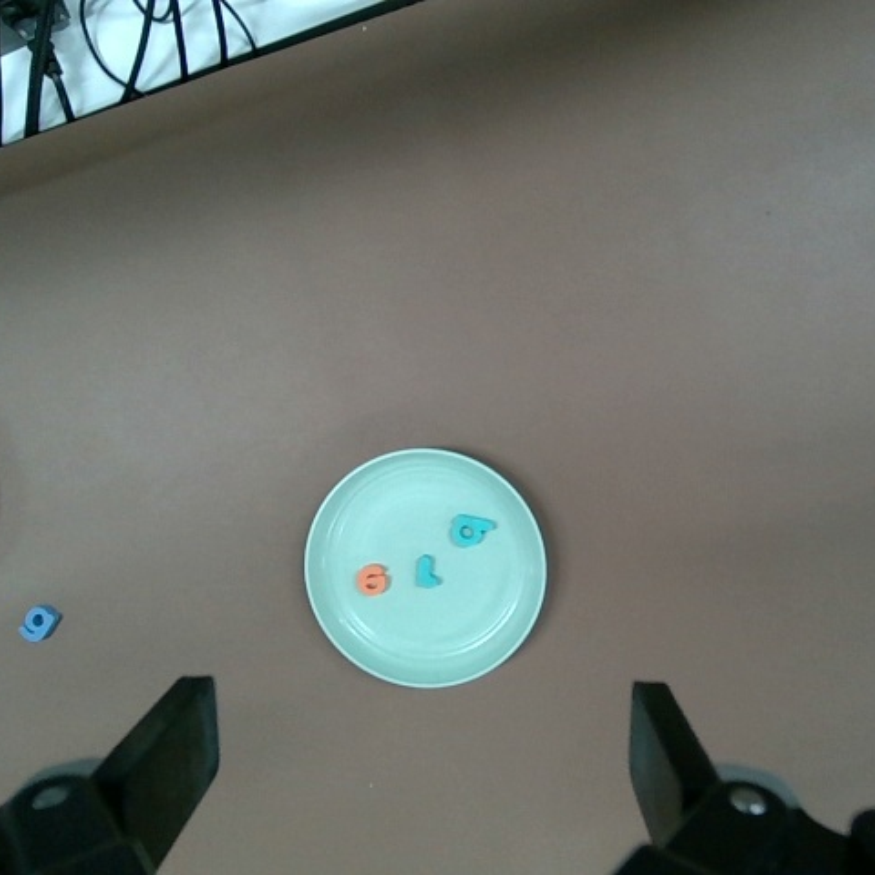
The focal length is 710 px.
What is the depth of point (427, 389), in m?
0.59
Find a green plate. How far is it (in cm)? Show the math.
Pixel: (436, 644)
Endpoints: (305, 568), (547, 568)
Size in pixels = 547 - 305 = 242 px
True size ≈ 20.1 cm
Depth = focal length * true size / size in pixels = 710 * 20.1 / 242 = 59.0 cm
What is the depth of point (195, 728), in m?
0.14
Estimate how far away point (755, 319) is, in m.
0.57
